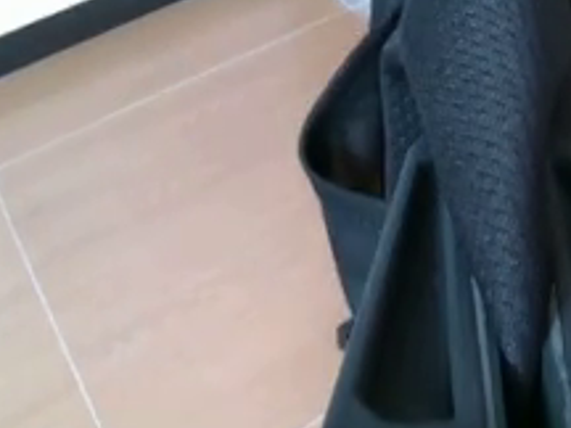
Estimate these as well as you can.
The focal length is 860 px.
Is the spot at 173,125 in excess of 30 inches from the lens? yes
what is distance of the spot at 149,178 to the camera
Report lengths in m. The depth is 1.603 meters.
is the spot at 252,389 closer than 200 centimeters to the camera yes
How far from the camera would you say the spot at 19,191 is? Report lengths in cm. Its depth is about 163.0 centimeters.
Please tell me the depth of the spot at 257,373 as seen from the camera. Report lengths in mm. The depth is 1313 millimeters.
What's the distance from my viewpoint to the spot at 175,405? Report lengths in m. The camera is 1.303 meters from the spot at 175,405.
